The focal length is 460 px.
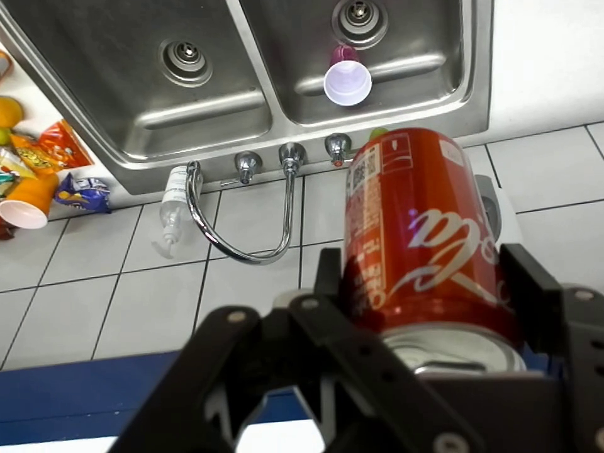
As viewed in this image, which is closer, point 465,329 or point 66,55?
point 465,329

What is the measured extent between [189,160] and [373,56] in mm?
453

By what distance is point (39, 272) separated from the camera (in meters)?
1.096

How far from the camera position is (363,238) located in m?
0.149

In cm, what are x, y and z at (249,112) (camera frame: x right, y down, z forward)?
(-11.5, -25.2, 103.2)

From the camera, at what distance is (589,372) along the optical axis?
8.4 centimetres

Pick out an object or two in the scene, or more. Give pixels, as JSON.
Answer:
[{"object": "Coke can", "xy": [426, 233]}]

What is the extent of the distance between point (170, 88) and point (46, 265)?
498 mm

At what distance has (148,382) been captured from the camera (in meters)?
0.425

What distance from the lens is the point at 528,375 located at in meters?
0.094

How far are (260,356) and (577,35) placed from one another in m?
0.900

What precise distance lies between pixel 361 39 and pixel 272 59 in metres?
0.184

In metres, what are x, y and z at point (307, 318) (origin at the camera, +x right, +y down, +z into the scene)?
(0.001, 0.023, 0.117)

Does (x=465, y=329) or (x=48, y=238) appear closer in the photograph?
(x=465, y=329)

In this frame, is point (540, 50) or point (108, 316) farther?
point (108, 316)

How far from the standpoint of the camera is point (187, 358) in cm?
10.3

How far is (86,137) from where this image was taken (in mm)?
1005

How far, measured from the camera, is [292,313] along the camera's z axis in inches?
4.73
